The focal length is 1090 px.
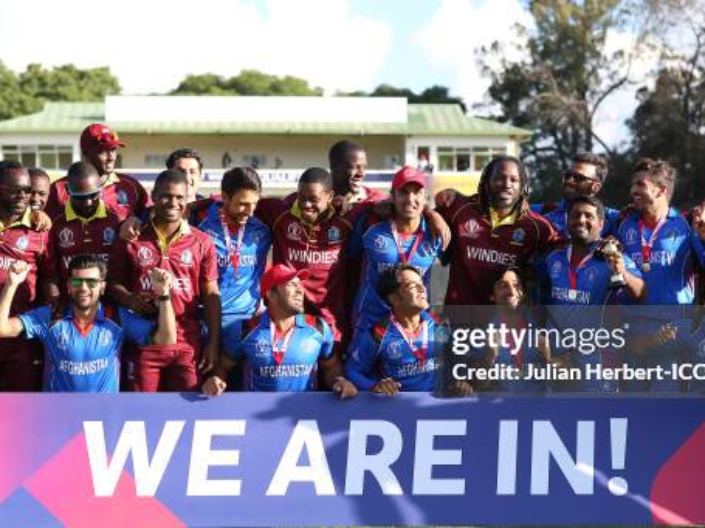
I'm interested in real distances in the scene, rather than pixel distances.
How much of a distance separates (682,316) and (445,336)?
5.39 feet

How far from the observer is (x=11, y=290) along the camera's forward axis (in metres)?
6.54

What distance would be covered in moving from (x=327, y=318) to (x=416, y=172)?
44.2 inches

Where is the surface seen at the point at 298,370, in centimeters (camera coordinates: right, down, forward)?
(-33, 66, 672)

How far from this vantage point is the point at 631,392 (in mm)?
6631

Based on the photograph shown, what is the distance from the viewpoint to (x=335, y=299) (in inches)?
297

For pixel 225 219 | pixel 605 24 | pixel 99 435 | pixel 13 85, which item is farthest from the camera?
pixel 13 85

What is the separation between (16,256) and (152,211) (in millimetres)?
985

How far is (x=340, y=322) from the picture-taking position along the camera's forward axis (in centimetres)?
754

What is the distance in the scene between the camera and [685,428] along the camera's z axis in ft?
20.8

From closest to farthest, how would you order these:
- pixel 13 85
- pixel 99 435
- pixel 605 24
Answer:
pixel 99 435 < pixel 605 24 < pixel 13 85

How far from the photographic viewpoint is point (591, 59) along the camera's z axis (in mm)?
51353

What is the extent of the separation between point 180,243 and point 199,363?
772mm

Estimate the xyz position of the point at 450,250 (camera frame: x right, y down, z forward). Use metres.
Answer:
(0.67, -0.10, 7.52)

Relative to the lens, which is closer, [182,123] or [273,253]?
[273,253]

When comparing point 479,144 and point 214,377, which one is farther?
point 479,144

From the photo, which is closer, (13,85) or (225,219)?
(225,219)

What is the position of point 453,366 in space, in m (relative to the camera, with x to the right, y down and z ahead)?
(0.62, 0.63, 6.70)

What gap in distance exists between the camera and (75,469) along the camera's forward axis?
6.22 metres

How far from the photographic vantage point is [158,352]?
22.4ft

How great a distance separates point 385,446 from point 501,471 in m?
0.69

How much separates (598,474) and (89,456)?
2.92 m

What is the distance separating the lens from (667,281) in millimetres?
7328
